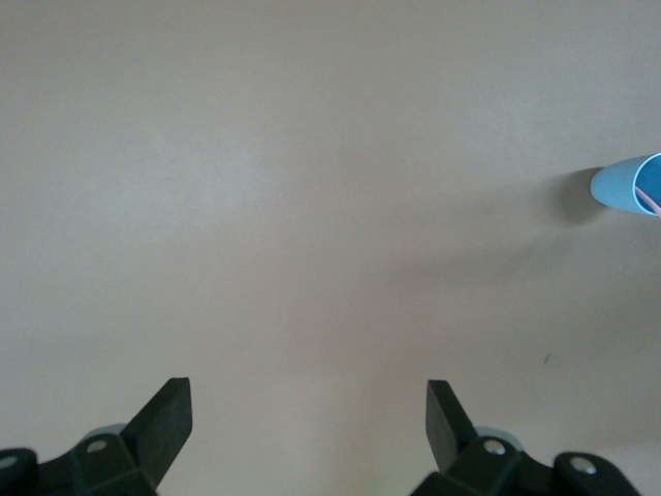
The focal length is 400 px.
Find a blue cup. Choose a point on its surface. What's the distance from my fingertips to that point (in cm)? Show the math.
Where the fingertips would meet: pixel (308, 403), depth: about 16.4 cm
Blue cup: pixel (614, 185), depth: about 52.7 cm
Ahead = object depth - fingertip depth = 52.7 - 16.4 = 36.3 cm
Right of the fingertips: about 38.3 cm
Down from the fingertips: about -15.1 cm
Total distance = sqrt(ahead^2 + right^2 + down^2) = sqrt(36.3^2 + 38.3^2 + (-15.1)^2) = 54.9 cm
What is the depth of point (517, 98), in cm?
57.4
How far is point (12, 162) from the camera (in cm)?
59.2
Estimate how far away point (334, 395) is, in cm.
64.8
